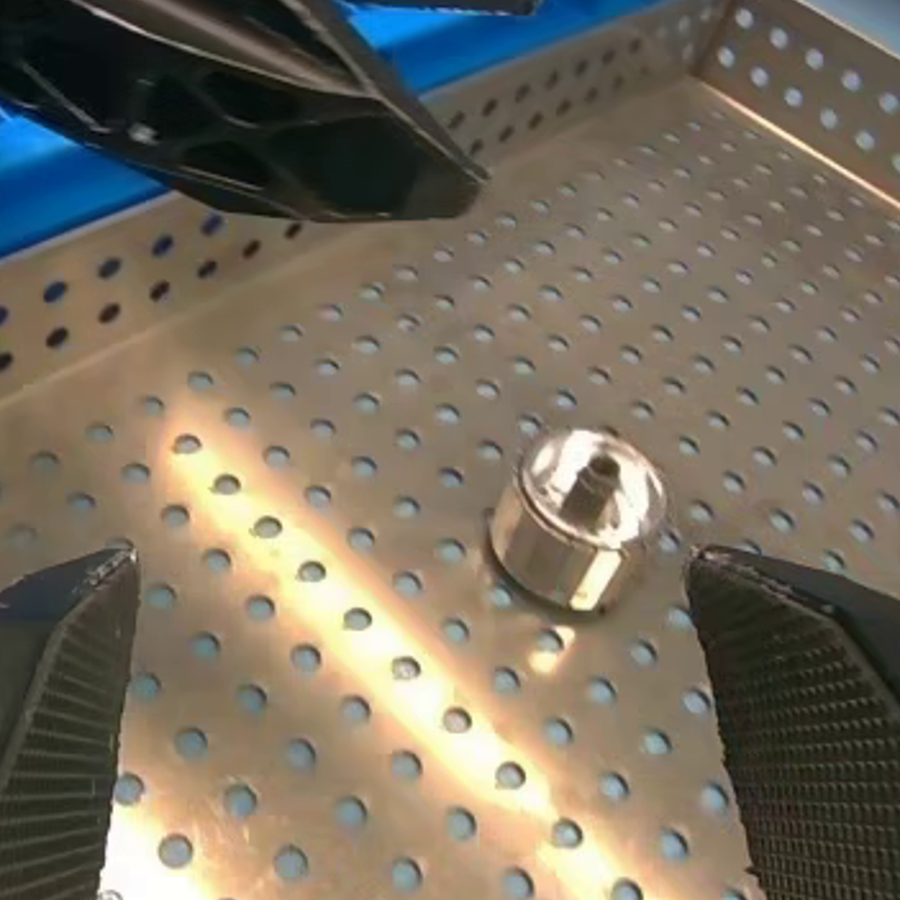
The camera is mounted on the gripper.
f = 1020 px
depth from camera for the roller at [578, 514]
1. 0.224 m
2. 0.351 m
1
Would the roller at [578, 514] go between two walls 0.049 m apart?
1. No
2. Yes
2
